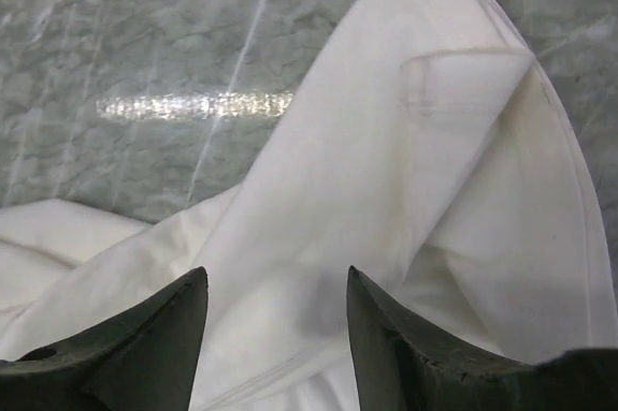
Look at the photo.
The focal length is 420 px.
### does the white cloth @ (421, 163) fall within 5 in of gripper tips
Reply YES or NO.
YES

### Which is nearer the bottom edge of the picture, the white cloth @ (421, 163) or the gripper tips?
the gripper tips

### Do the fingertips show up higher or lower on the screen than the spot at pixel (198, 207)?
lower

